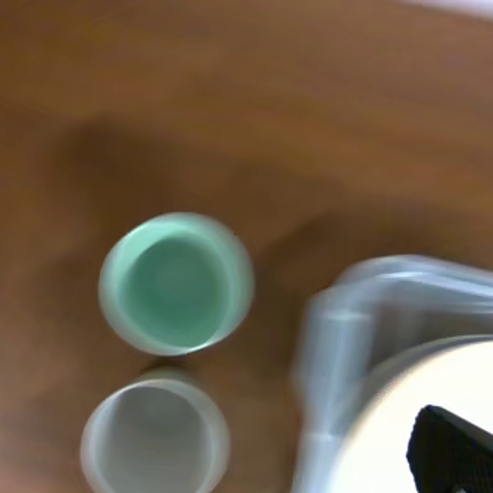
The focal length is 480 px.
Q1. Which vertical direction in the image should the gripper move in to avoid contact with the white cup at (155, 436)?
A1. up

Q2. Going by the photo, to move the white cup at (155, 436) to where the container at (408, 300) is, would you go right or left?
A2. right

Q3. Please state how far the teal cup at (175, 281) has to travel left/right, up/down and forward/back, in directions relative to the camera, to get to the white cup at (155, 436). Answer in inches. Roughly is fine. Count right and down and forward as positive.
A3. (-1, 4, 0)

Q4. Should the white cup at (155, 436) go down or up in the frame in order to reach the container at (408, 300)?
A4. up

